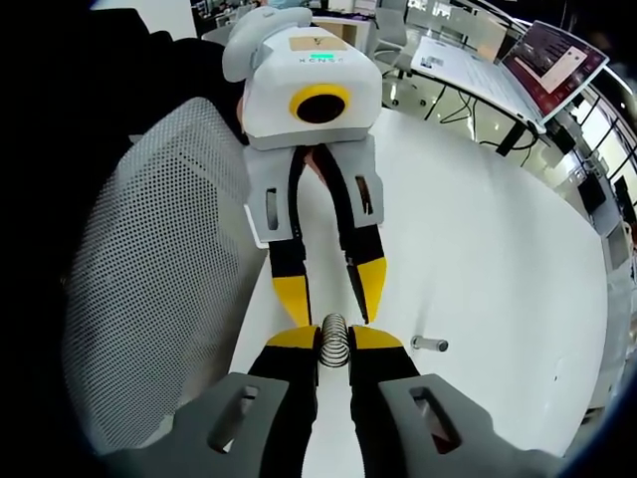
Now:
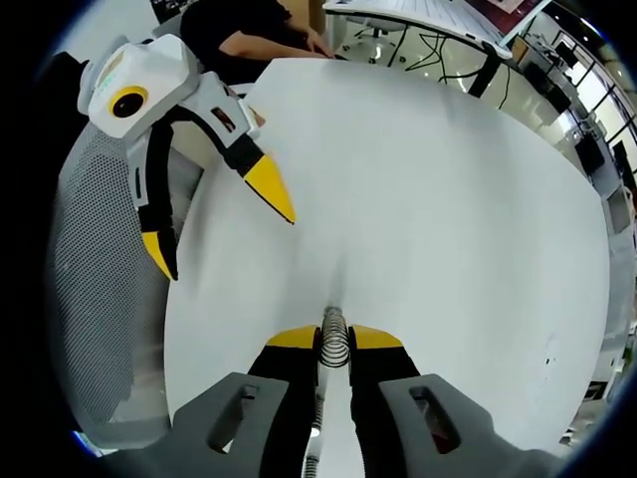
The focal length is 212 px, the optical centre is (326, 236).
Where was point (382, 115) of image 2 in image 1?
[445, 175]
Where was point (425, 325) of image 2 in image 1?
[477, 348]
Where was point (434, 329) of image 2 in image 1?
[482, 350]
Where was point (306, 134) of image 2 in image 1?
[389, 186]
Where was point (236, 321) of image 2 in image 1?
hidden
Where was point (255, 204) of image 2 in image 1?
hidden
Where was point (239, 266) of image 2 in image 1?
[337, 301]
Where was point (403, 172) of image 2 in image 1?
[463, 229]
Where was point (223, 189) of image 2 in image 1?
[316, 225]
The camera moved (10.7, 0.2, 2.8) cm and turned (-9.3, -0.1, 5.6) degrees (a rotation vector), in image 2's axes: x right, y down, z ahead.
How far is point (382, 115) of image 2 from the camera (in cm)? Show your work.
Same point in image 1: (445, 175)
Lens distortion: too large to triangulate
Depth by eye ≈ 25.3 cm
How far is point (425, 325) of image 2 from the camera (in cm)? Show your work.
Same point in image 1: (477, 348)
Lens distortion: too large to triangulate
Depth by eye ≈ 18.5 cm
